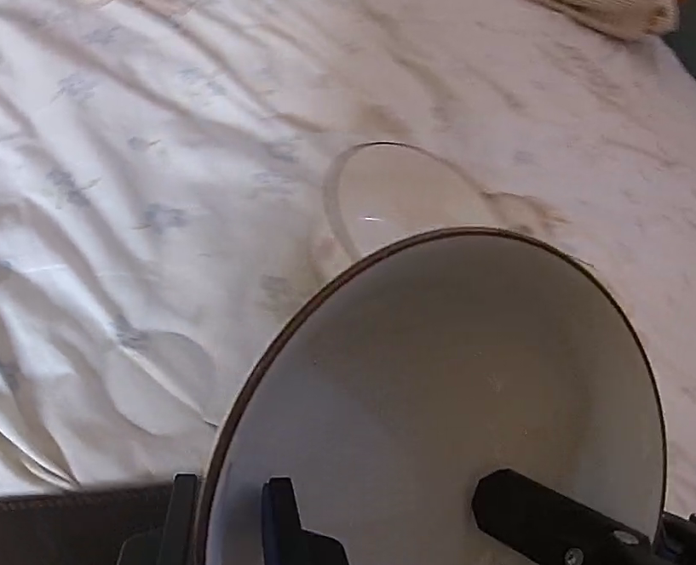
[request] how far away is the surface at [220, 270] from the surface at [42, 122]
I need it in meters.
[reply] About 0.149 m.
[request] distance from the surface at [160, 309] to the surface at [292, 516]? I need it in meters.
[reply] About 0.179 m.
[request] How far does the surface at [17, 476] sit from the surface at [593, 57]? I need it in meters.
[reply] About 0.818 m.
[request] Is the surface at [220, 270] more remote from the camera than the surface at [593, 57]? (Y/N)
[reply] N.
